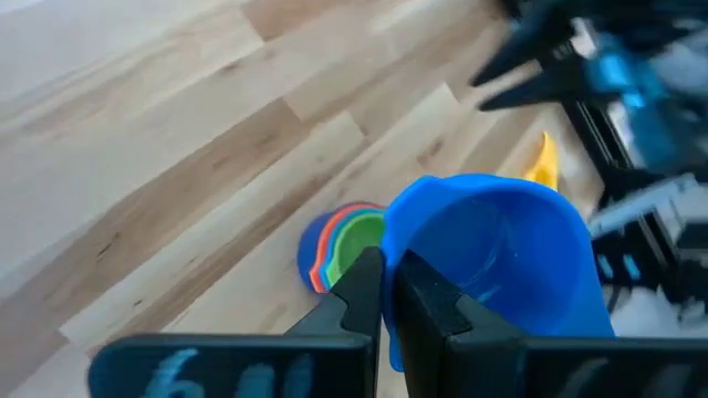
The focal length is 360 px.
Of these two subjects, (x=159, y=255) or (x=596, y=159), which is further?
(x=596, y=159)

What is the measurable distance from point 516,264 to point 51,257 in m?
0.271

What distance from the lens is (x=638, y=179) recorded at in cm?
56.1

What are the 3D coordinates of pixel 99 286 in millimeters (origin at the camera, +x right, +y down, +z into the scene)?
(-172, 57, 237)

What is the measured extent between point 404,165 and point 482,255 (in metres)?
0.263

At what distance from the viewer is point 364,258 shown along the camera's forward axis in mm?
96

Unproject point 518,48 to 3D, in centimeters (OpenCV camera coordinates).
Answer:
(10.7, -10.2, 23.5)

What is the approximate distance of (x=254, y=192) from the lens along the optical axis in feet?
0.980

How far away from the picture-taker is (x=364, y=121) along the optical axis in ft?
1.196

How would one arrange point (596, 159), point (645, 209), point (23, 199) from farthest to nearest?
point (596, 159), point (645, 209), point (23, 199)

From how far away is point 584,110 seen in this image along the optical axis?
56.2cm

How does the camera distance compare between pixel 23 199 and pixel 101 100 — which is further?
pixel 101 100

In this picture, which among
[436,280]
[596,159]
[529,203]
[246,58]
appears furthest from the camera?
[596,159]

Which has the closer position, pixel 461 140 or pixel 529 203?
pixel 529 203

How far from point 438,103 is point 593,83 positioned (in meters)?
0.230

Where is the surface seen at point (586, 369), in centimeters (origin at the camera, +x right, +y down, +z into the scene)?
(2.4, 1.7, 3.6)

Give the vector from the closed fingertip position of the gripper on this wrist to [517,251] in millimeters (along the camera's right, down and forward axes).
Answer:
(45, -2, 14)

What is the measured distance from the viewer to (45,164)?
0.756 feet

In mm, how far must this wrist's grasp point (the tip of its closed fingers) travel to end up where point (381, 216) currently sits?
169

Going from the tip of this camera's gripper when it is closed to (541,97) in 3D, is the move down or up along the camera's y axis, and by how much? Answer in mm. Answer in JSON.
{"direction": "up", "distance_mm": 86}

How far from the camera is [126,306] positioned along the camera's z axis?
0.243m

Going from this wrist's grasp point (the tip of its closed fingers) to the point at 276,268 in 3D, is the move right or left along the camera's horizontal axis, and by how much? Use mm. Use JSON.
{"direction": "left", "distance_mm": 77}

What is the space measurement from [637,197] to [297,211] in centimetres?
53.0

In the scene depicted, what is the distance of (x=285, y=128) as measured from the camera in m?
0.320

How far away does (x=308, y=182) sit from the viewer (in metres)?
0.324

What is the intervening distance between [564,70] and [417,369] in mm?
204
